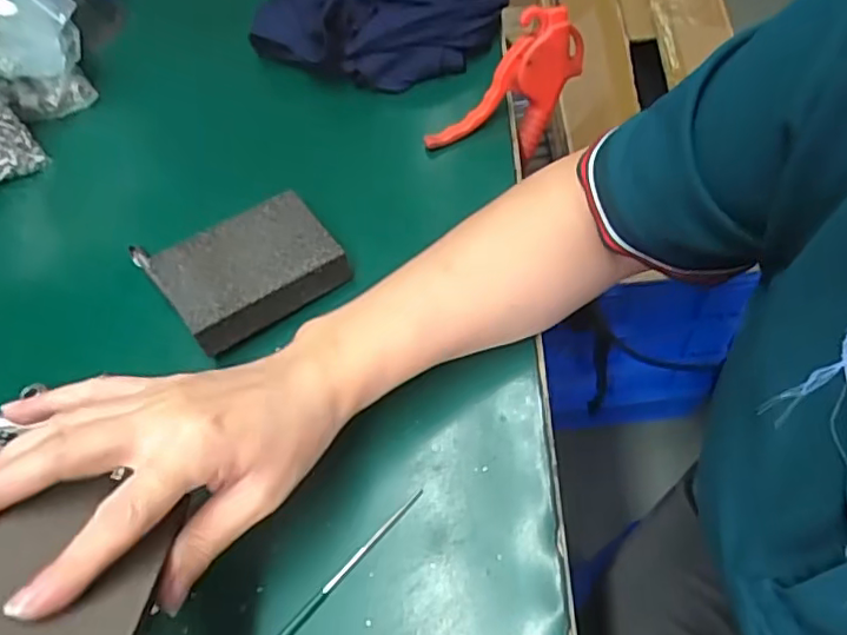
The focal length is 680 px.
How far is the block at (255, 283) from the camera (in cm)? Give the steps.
Endpoints: (170, 304), (319, 219)
Real size ≈ 10.5 cm
Apparent size = √((319 − 170)² + (304 − 219)²) = 172 px
Depth = focal length × real size ÷ apparent size = 680 × 10.5 ÷ 172 = 41.5 cm
